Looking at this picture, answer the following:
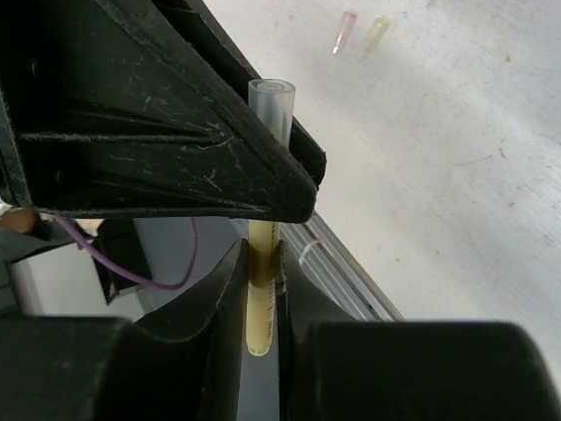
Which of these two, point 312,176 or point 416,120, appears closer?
point 312,176

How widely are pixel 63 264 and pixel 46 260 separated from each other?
105 mm

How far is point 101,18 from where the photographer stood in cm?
9.1

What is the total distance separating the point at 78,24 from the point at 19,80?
0.020 m

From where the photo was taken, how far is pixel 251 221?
0.441ft

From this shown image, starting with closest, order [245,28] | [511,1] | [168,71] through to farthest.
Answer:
[168,71] < [511,1] < [245,28]

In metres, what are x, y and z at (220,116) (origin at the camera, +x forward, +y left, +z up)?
(0.102, 0.016, 0.025)

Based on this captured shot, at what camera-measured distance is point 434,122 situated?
275 mm

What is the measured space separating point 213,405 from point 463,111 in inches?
9.97

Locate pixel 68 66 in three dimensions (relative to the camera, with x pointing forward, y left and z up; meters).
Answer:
(0.099, 0.055, 0.037)

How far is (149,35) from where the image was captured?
0.088 meters

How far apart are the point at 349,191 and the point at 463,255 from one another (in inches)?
4.40

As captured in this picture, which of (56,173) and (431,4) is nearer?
(56,173)

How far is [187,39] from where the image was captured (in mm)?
111

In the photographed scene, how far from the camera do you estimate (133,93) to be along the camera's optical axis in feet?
0.333

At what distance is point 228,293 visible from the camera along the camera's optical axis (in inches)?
3.70

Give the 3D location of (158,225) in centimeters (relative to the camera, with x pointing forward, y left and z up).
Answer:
(73.4, 23.2, -2.8)

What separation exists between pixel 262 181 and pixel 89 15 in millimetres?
59

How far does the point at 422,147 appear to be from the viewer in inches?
11.26

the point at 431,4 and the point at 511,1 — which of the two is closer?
the point at 511,1

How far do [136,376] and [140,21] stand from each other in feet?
0.252

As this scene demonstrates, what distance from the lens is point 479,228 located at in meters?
0.266

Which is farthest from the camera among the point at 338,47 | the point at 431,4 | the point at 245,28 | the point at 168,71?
the point at 245,28
